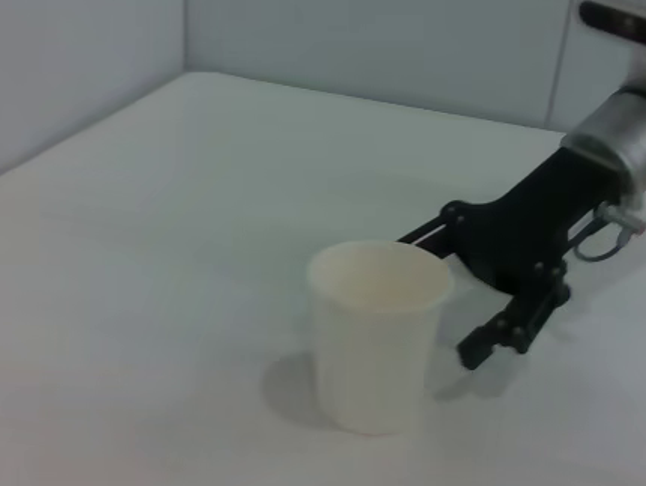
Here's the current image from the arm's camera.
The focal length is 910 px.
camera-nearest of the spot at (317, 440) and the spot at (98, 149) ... The spot at (317, 440)
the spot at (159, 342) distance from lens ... 0.53 metres
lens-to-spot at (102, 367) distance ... 0.50 metres
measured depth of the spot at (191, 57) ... 1.00 metres
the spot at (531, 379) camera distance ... 0.53 metres
